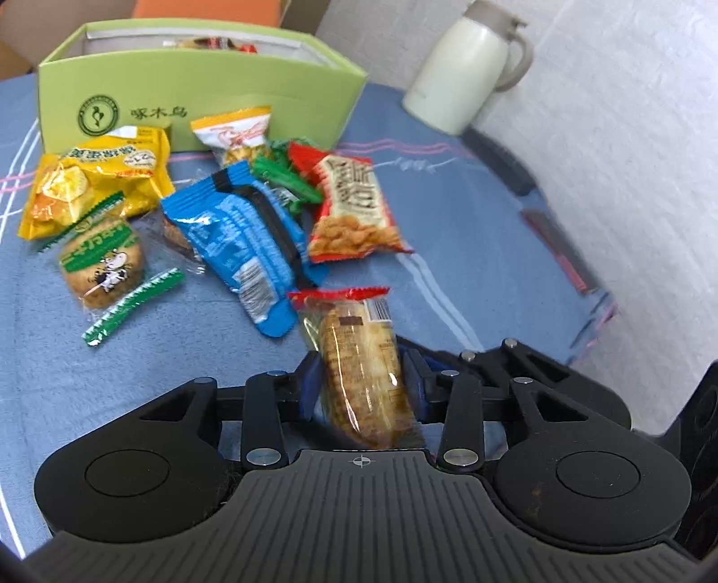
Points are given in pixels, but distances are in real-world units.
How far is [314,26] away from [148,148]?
1.09 meters

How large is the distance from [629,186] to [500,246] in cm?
29.1

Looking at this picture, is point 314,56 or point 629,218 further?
point 629,218

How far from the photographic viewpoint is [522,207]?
47.3cm

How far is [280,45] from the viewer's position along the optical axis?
0.33 m

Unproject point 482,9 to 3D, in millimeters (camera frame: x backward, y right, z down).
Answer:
(-389, 191, -451)

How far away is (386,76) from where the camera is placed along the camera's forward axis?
0.74 m

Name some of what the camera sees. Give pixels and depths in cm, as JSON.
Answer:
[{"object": "blue cloth", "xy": [471, 251], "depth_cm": 31.7}, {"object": "green box", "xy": [198, 90], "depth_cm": 19.9}, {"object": "wafer pack", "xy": [359, 372], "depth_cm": 13.4}]

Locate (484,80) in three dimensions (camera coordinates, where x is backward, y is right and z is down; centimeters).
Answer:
(-46.3, 19.9, -34.0)

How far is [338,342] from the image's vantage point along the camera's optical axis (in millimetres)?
138

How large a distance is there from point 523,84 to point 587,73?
132 millimetres

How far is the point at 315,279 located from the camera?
0.21m

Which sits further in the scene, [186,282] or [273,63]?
[273,63]

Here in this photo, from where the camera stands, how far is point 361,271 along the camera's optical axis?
23.5cm

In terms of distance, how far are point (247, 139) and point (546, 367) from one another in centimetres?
24.1

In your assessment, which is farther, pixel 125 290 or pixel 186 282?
pixel 186 282

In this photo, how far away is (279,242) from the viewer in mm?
180

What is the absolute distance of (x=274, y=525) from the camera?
0.04 metres
